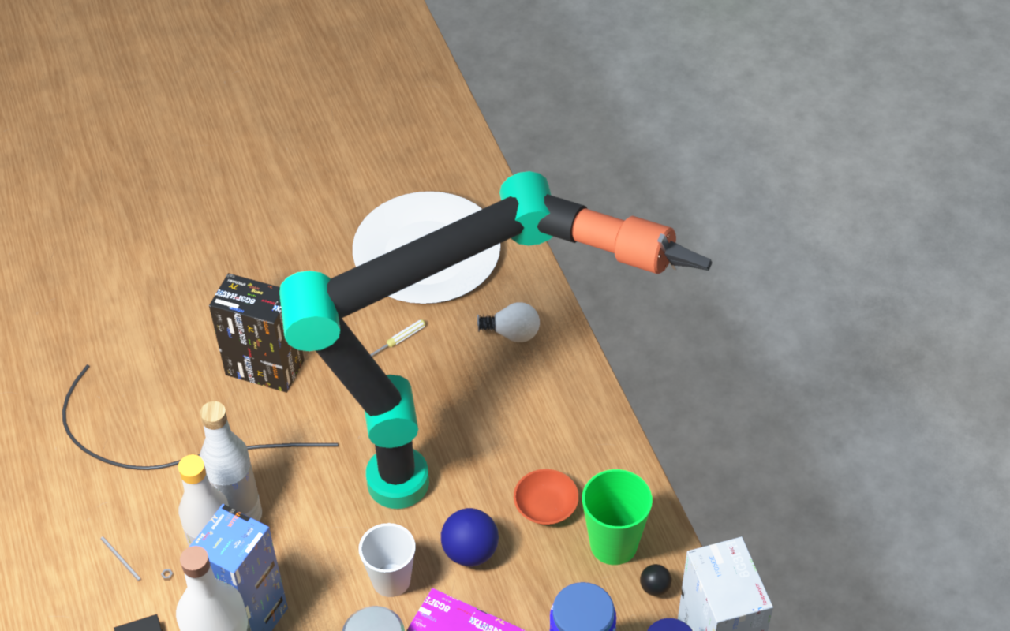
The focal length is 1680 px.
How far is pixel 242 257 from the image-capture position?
2467 millimetres

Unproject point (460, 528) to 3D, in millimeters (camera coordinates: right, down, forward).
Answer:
(-56, 265, 2090)

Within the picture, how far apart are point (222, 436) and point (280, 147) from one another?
707 mm

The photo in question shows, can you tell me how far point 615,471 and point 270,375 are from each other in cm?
51.2

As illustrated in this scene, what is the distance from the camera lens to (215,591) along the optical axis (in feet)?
6.06

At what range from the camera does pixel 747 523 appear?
320.7cm

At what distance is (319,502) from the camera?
7.218ft

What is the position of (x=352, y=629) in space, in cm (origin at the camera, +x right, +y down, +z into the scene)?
(-17.9, 36.8, 196.1)

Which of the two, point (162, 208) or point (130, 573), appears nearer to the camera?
point (130, 573)

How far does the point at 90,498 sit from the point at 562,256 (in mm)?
1617

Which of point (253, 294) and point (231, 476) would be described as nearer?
point (231, 476)

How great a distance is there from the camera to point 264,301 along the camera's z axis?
2213mm

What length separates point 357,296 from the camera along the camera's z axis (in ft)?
6.29

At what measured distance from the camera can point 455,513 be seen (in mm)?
2112

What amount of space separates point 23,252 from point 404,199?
568 millimetres

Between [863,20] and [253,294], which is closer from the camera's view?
[253,294]

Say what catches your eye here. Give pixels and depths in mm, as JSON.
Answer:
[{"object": "ball", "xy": [469, 537], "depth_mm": 2085}, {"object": "box", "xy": [245, 564], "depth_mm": 1933}]

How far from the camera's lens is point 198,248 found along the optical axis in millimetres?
2479
